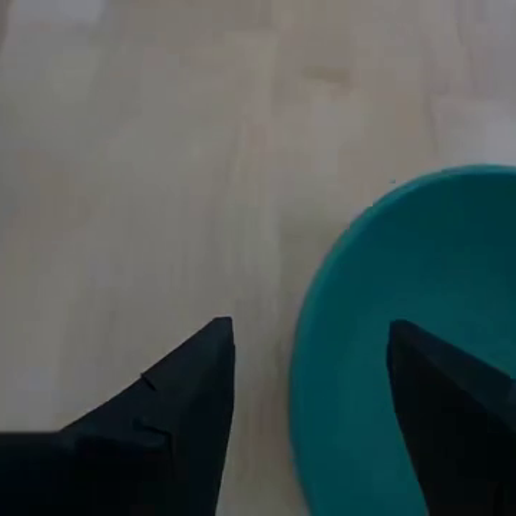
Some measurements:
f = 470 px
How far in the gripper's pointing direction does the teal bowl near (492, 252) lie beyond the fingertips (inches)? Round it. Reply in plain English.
3 inches.
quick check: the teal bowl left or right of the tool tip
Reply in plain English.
Should be right.
